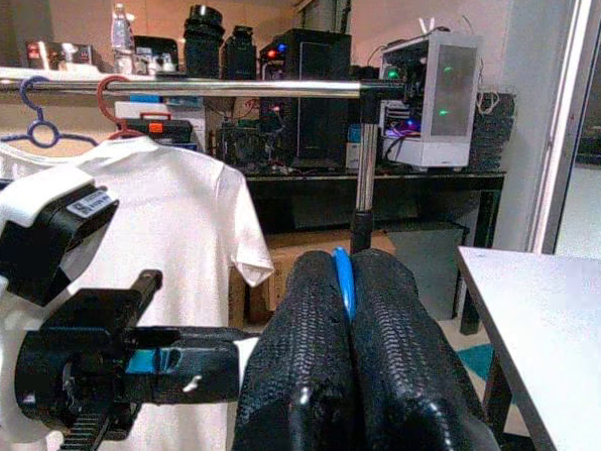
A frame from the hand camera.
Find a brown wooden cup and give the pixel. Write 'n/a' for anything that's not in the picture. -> n/a
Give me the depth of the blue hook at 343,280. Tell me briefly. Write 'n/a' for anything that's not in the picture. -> About 8.2 cm from the camera.
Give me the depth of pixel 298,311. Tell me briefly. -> About 6.9 cm from the camera.
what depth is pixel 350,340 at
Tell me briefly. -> Approximately 7.1 cm.
